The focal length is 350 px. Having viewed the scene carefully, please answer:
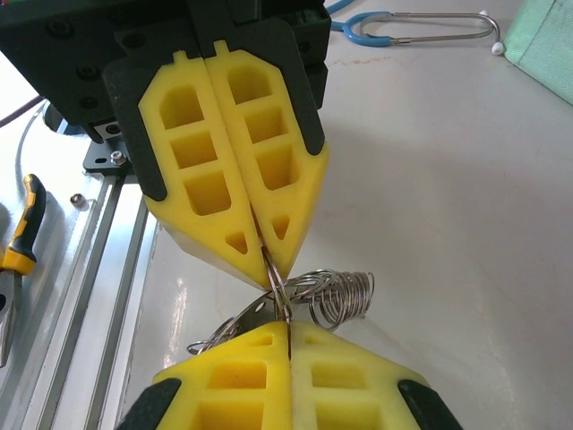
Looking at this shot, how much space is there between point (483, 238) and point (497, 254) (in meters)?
0.01

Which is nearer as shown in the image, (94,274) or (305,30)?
(305,30)

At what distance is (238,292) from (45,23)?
7.77 inches

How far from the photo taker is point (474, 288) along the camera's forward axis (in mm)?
251

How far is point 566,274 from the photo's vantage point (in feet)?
0.83

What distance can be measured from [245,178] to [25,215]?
0.878 feet

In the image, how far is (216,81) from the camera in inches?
3.73

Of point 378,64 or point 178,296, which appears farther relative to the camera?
point 378,64

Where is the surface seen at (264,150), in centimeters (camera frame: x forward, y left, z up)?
(9.6, 0.5, 1.8)

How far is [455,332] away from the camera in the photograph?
23.4 cm

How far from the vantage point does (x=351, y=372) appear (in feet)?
0.23

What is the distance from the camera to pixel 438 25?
17.19 inches

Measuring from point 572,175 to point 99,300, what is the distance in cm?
40.0

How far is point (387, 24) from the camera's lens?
0.44 metres

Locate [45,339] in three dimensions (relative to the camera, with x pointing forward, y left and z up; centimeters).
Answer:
(24.1, 16.6, -8.7)

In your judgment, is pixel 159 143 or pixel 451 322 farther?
pixel 451 322

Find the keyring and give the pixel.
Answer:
(345, 296)

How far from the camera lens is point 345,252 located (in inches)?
10.65
